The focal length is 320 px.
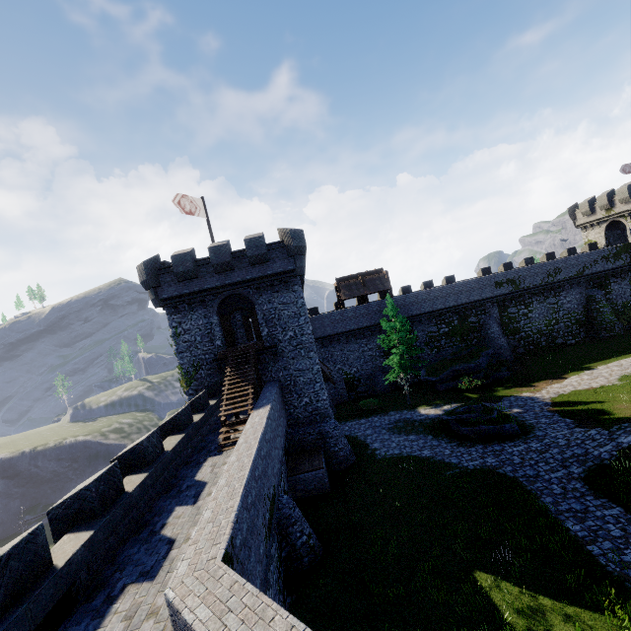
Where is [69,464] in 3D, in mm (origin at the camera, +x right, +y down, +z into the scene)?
(-59256, 35981, 76000)

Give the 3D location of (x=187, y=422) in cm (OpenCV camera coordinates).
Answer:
(-654, 548, 1616)

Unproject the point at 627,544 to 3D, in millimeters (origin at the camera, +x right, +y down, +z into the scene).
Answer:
(11436, 8401, 11562)

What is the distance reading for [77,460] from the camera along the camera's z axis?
3022 inches

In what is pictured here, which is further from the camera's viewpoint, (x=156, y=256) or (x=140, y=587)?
(x=156, y=256)

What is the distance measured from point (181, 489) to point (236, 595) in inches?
300

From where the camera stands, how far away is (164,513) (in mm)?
10469

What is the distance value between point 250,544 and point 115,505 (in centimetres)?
455

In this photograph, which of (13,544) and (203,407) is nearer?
(13,544)

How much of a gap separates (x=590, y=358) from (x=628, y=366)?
14.7ft

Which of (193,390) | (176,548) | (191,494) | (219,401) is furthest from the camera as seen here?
(193,390)

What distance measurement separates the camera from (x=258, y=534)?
30.0 ft

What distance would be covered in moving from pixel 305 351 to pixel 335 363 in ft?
49.1

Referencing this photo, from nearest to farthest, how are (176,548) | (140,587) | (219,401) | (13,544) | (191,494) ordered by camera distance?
(13,544) < (140,587) < (176,548) < (191,494) < (219,401)

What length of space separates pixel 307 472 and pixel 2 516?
302 feet

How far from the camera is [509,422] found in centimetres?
2061

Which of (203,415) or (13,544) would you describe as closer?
(13,544)

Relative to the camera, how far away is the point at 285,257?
73.0 feet

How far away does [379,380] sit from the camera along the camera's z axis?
3672 centimetres

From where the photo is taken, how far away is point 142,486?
35.5 feet

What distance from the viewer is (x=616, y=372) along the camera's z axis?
2652 centimetres

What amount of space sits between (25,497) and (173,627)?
99034 millimetres

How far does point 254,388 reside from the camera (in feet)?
62.0
